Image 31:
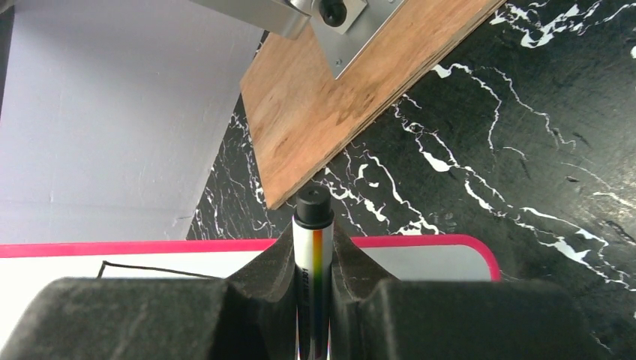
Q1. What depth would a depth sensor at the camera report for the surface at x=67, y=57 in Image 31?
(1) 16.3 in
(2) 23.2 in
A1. (1)

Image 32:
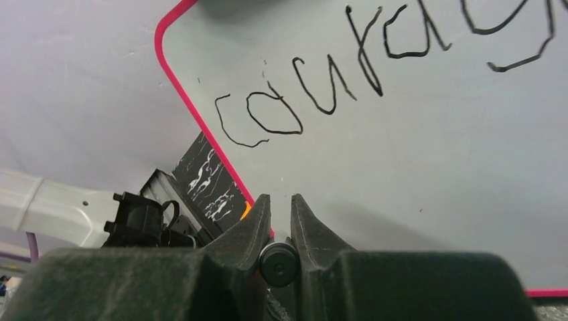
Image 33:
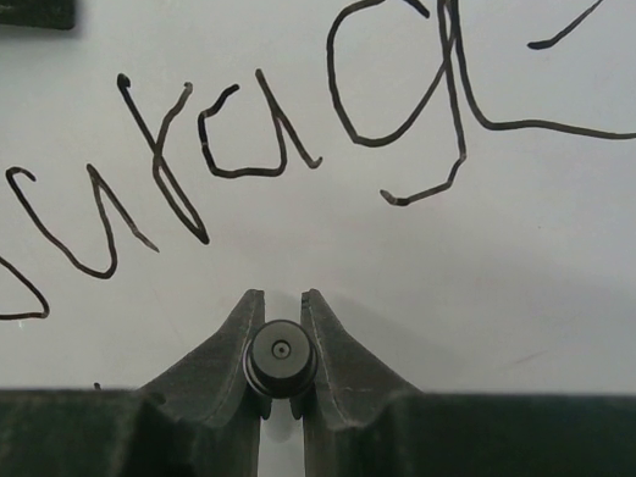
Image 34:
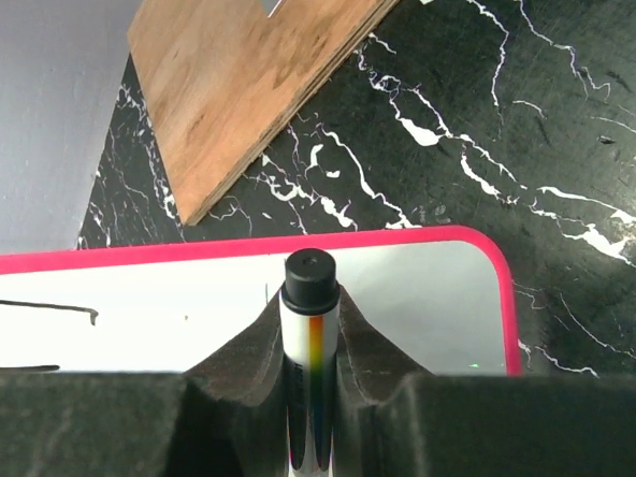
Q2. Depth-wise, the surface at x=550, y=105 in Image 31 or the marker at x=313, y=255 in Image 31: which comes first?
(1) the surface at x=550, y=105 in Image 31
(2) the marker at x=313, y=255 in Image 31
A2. (2)

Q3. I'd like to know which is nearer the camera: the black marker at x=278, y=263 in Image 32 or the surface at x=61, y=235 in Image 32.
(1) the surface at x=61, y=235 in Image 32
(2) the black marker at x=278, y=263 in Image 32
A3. (2)

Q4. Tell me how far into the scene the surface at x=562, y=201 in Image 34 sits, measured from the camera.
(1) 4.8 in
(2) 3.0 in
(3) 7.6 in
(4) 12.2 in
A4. (3)

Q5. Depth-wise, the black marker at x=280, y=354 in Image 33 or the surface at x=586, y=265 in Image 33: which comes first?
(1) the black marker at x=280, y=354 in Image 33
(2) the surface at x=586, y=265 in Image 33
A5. (1)

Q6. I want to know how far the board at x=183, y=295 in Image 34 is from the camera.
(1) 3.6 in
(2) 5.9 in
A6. (2)

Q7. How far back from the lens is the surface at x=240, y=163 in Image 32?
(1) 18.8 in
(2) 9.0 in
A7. (2)

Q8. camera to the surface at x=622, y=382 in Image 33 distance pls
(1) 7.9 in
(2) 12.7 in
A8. (1)

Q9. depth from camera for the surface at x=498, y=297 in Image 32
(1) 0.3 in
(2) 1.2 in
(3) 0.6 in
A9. (2)

